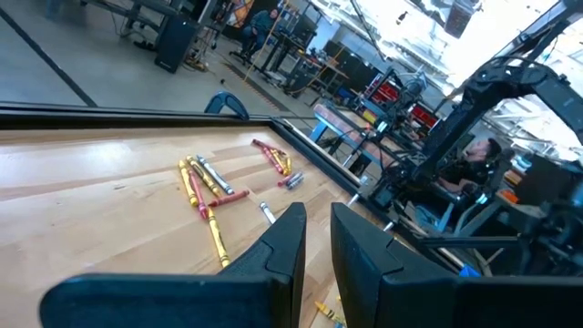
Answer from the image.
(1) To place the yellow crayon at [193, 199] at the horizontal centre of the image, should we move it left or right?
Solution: right
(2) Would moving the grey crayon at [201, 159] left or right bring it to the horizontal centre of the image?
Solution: right
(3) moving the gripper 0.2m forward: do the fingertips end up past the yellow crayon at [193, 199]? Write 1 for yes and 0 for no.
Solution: 0
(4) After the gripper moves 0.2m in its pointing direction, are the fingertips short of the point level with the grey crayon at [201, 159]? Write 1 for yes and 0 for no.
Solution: 1
